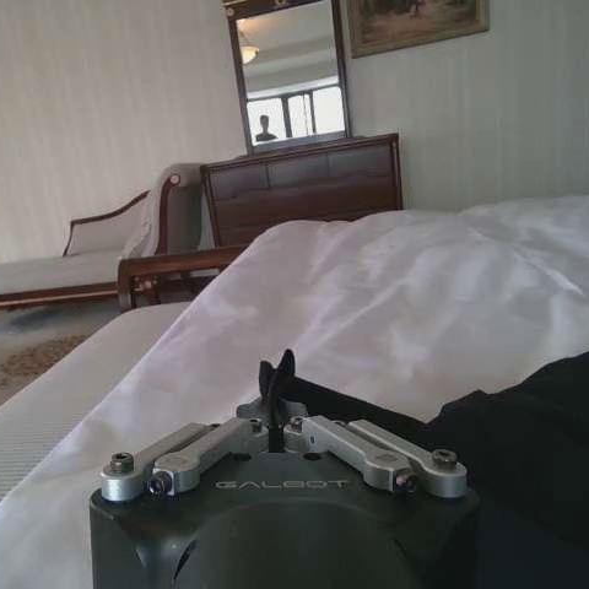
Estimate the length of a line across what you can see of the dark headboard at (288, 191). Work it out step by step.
Real span ≈ 112.6 cm
Edges: (209, 207), (398, 171)
Apparent span = √((398 − 209)² + (207 − 171)²) = 192 px
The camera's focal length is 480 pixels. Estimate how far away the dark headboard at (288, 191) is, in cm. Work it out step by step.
Depth = focal length × real span / apparent span = 480 × 112.6 / 192 = 281.5 cm
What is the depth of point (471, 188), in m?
3.132
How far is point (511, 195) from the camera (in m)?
3.107
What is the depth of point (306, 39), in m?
3.026
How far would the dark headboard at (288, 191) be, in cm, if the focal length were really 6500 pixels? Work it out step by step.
Depth = focal length × real span / apparent span = 6500 × 112.6 / 192 = 3812.0 cm
